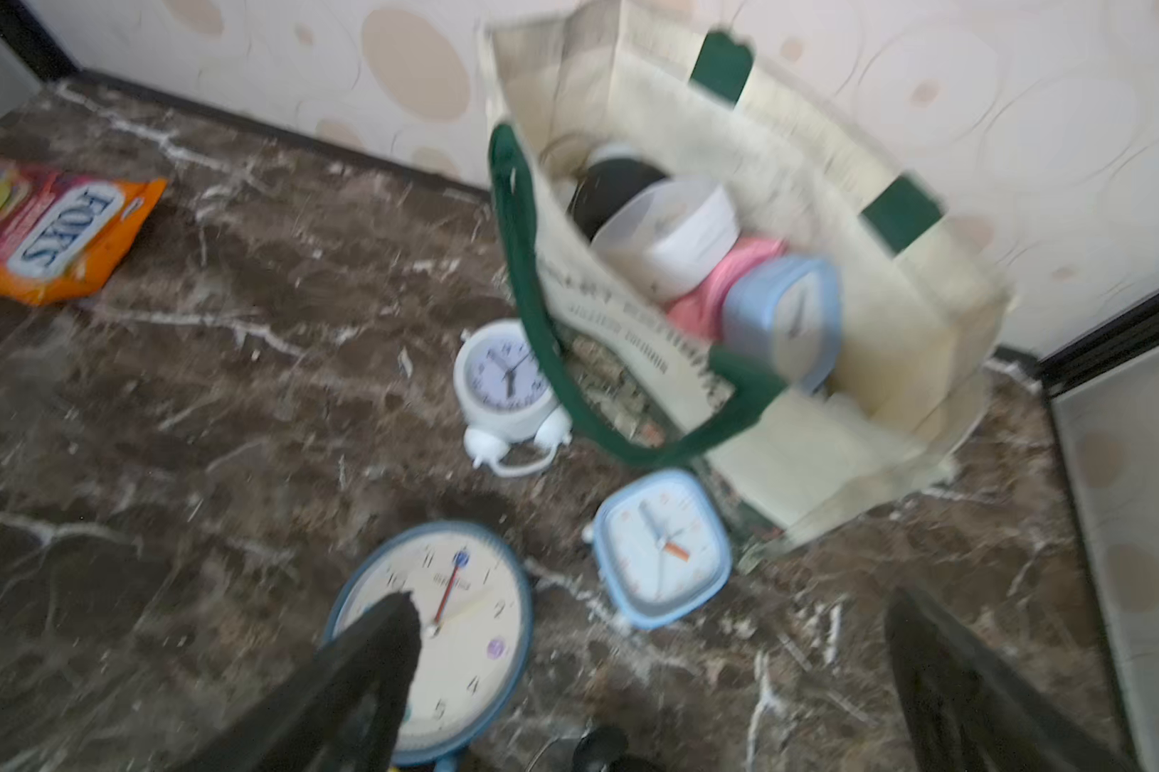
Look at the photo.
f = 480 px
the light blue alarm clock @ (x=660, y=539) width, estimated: 9.4 cm.
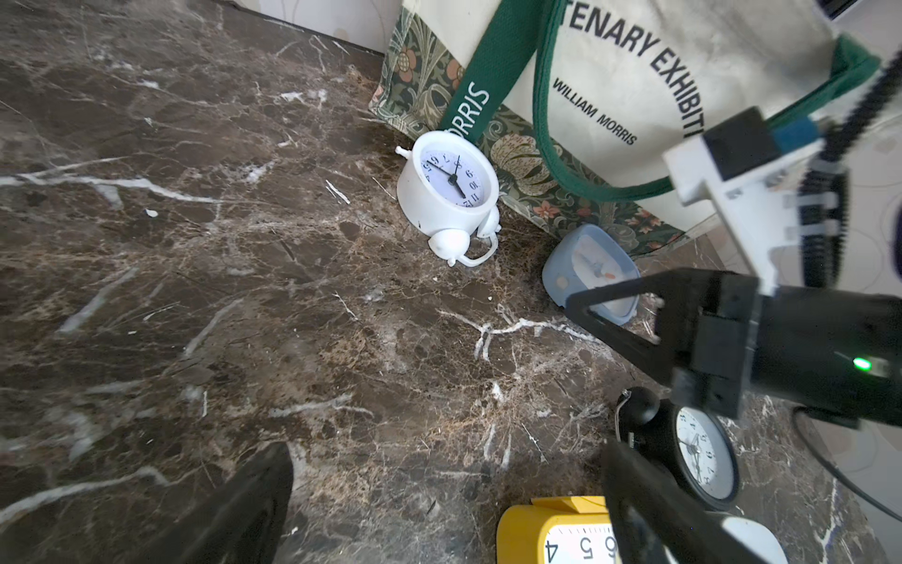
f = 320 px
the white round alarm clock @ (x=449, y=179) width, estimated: 9.0 cm.
